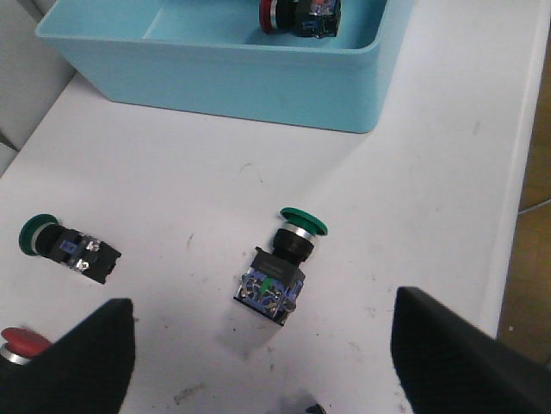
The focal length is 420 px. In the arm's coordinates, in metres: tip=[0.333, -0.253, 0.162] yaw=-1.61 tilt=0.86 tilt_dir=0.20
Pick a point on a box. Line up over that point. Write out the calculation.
Box: at (250, 84)
Going straight down, the gripper lands at: (337, 367)
Error right in the image ≈ -0.054 m
Error up in the image ≈ 0.198 m
Image right, in the arm's axes = (cos(yaw), sin(yaw)) = (cos(-1.61), sin(-1.61)) = (-0.039, -0.999)
Image up, in the arm's axes = (-sin(yaw), cos(yaw)) = (0.999, -0.039)
Move = error right × image right + error up × image up = -0.054 × (-0.039, -0.999) + 0.198 × (0.999, -0.039) = (0.200, 0.046) m
Target = tip + move = (0.333, -0.253) + (0.200, 0.046) = (0.533, -0.207) m
Distance to move = √(0.200² + 0.046²) = 0.205 m
Lined up before moving (within 0.02 m)? 0.205 ≥ 0.02, so no
